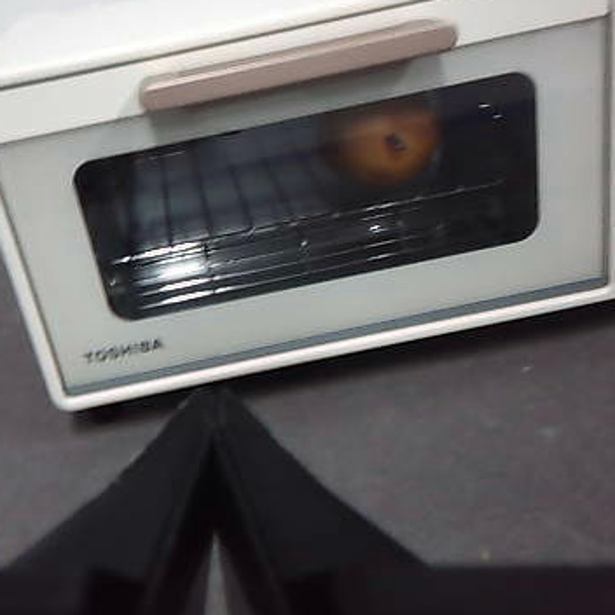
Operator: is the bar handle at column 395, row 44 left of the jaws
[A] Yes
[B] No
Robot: B
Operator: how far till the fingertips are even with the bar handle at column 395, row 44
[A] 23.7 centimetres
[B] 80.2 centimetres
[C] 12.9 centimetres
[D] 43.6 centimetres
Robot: A
